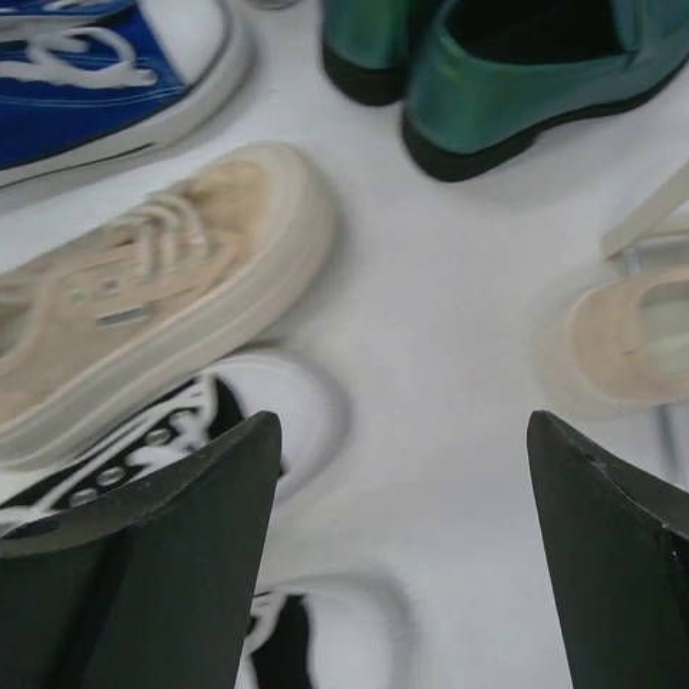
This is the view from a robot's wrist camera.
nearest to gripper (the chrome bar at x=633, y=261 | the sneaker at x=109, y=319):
the sneaker
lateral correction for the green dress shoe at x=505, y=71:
right
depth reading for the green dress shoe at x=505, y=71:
30.9 centimetres
